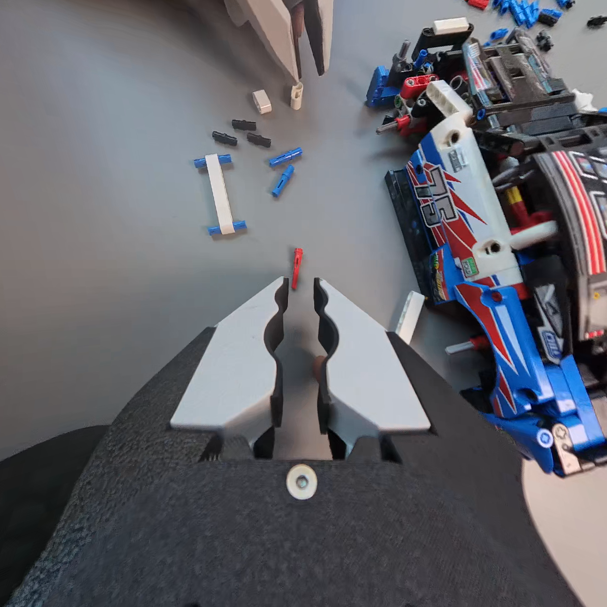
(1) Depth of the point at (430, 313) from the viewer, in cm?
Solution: Its depth is about 16.9 cm.
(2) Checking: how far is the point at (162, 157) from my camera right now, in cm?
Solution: The camera is 17.1 cm from the point at (162, 157).
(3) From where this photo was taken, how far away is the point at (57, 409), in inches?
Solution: Roughly 5.6 in from the viewpoint.
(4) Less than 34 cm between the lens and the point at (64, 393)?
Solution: yep
